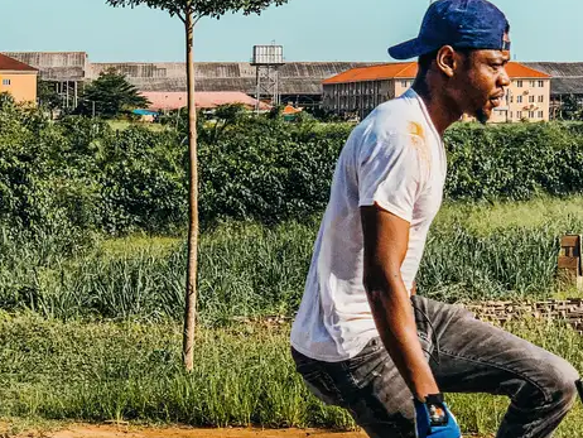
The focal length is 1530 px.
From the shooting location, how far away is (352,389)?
3869 millimetres

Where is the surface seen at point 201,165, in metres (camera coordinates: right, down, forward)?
(-2.07, -1.21, 35.16)

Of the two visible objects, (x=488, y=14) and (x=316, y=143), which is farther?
(x=316, y=143)

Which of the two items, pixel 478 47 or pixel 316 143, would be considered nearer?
pixel 478 47

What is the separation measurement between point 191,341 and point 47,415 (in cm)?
211

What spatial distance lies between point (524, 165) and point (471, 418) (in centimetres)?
3146

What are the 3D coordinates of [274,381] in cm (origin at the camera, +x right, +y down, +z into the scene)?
(-11, 107, 1003)

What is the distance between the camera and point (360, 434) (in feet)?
30.3

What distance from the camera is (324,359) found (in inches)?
153

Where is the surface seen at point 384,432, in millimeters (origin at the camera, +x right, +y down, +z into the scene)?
(235, 540, 3864)

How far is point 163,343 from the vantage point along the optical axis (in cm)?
1364

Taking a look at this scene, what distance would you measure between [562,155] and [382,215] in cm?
3807

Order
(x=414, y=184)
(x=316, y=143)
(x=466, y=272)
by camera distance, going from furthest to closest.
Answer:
(x=316, y=143), (x=466, y=272), (x=414, y=184)

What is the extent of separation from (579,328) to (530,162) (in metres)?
26.2

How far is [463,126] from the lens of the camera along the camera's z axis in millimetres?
59941

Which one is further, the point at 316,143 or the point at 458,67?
the point at 316,143

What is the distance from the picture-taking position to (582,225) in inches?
1097

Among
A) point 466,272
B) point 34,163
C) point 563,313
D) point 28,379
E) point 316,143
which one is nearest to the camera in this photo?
point 28,379

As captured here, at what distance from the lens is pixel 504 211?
35.5 metres

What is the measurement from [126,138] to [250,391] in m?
34.6

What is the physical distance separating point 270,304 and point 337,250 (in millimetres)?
14590

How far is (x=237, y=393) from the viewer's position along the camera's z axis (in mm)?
9839

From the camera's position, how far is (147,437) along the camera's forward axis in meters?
9.30
